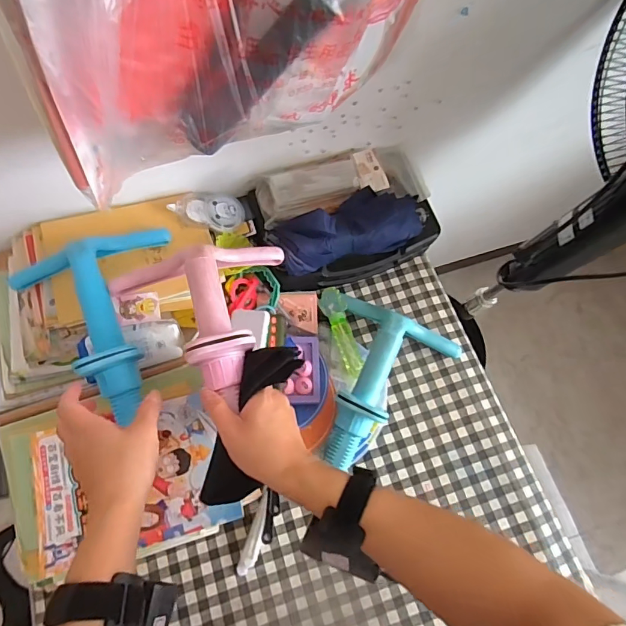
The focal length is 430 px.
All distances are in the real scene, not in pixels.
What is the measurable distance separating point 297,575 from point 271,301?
34.9cm

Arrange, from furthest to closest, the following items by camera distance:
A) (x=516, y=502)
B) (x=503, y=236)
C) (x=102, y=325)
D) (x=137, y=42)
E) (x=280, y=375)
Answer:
1. (x=503, y=236)
2. (x=516, y=502)
3. (x=102, y=325)
4. (x=280, y=375)
5. (x=137, y=42)

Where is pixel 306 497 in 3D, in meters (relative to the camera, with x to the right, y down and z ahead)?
(-0.006, 0.152, 0.368)

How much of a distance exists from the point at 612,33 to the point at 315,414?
0.63 meters

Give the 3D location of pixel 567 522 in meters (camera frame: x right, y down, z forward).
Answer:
(1.114, 0.919, 2.035)

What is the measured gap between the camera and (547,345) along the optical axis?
4.653 ft

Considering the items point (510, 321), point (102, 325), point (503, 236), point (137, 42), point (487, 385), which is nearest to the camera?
point (137, 42)

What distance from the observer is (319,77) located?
37.2 cm

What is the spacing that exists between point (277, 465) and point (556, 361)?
4.209 ft

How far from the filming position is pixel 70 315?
0.54m

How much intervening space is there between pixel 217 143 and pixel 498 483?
21.78 inches

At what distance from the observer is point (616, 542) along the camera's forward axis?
1.27 metres

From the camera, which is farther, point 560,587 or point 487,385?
point 487,385

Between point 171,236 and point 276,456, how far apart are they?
353 mm

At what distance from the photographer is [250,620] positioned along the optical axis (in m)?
0.54

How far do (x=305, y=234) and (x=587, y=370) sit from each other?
121.1 cm

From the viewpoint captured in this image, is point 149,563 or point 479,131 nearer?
point 149,563

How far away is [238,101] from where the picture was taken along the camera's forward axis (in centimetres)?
35.2

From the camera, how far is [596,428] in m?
1.31

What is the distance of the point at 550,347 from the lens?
1.42 meters

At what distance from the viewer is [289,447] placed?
0.39 m

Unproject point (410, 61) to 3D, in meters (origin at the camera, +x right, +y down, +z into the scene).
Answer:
(0.123, -0.321, 0.545)

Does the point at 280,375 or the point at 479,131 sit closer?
the point at 280,375
